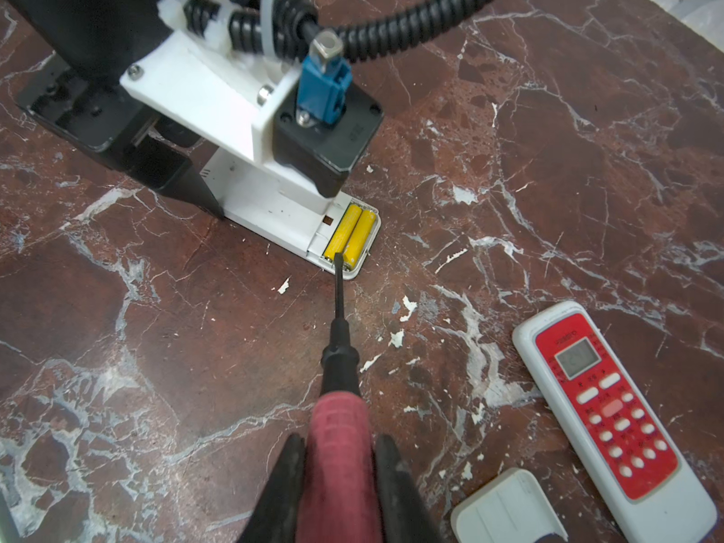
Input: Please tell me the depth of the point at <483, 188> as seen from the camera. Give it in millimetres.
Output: 262
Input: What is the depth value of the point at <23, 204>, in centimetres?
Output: 19.4
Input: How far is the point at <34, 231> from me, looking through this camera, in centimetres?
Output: 19.0
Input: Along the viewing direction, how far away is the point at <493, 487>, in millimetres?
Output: 179
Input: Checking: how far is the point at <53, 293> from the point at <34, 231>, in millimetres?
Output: 47
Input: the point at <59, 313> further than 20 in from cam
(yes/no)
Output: No.
